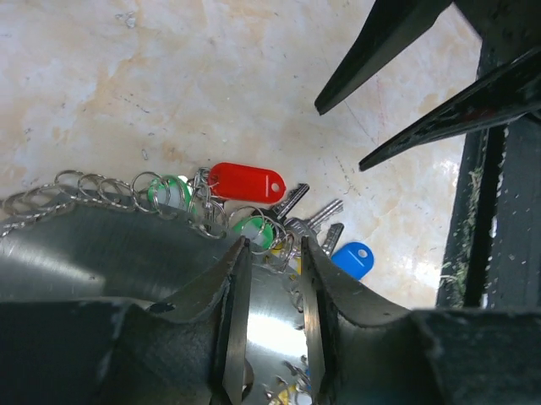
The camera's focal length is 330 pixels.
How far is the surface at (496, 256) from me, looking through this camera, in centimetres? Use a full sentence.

Looking through the camera, the surface at (496, 256) is about 26.3 cm away.

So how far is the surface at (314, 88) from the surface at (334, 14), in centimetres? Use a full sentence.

From the surface at (314, 88) to the surface at (334, 14) it is 7.2 cm.

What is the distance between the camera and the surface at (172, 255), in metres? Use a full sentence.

The surface at (172, 255) has a depth from the camera of 0.182 m.

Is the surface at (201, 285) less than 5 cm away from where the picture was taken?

No

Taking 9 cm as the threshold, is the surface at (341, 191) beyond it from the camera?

Yes

